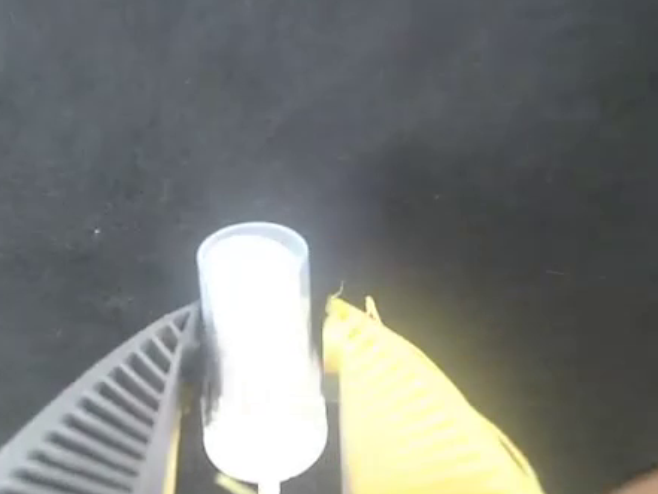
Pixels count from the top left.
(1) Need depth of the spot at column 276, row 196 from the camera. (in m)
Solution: 0.176 m.
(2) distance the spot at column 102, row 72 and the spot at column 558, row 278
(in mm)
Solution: 134 mm.
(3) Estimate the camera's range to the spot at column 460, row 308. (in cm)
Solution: 19.8 cm.
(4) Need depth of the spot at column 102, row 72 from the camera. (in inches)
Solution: 6.2 in.
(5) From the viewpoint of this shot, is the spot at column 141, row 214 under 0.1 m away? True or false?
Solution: False.
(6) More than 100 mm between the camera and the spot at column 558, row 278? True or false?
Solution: True.
